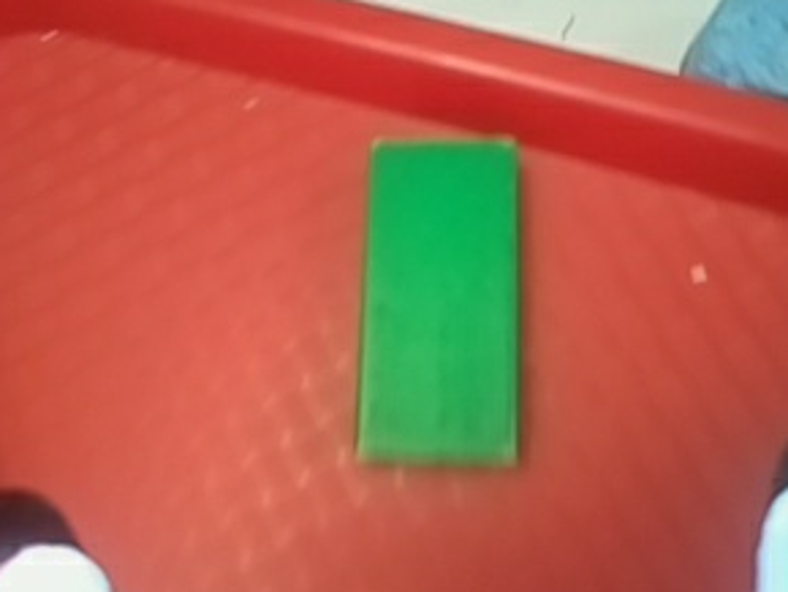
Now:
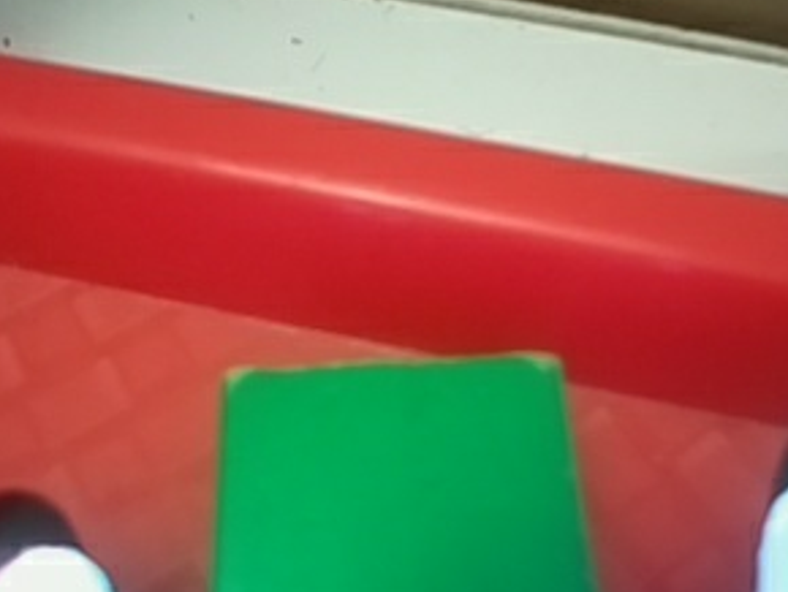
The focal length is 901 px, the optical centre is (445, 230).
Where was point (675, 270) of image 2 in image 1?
[577, 101]
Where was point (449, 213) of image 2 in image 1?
[473, 69]
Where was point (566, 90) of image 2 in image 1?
out of view
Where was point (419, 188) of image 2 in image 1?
[460, 56]
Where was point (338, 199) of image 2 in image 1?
[422, 60]
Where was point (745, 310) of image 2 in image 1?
[611, 121]
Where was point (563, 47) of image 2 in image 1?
out of view
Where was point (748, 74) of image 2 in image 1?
out of view
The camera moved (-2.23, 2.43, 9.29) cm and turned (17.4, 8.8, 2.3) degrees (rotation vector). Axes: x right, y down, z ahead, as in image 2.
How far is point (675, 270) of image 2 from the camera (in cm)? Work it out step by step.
Same point in image 1: (577, 101)
Lens distortion: small
With the camera's turn undone = (577, 101) rotated by (-17.4, -8.8, -2.3) degrees = (437, 375)
Shift in x = 437 − 675 = -238 px
Pixels from centre = 437 − 445 = -8 px
Depth = (focal length × move right − pixels from centre × move ahead) ÷ shift = (901 × (-2.23) − (-8) × 9.29) ÷ (-238) = (-2009.23 − (-74.32)) ÷ (-238) = -1934.91 ÷ (-238) = 8.1 cm
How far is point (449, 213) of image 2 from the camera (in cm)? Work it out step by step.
Same point in image 1: (473, 69)
Lens distortion: small
With the camera's turn undone = (473, 69) rotated by (-17.4, -8.8, -2.3) degrees = (332, 347)
Shift in y = 347 − 213 = 134 px
Pixels from centre = 347 − 230 = 117 px
Depth = (focal length × move down − pixels from centre × move ahead) ÷ shift = (901 × 2.43 − 117 × 9.29) ÷ 134 = (2189.43 − 1086.93) ÷ 134 = 1102.5 ÷ 134 = 8.2 cm
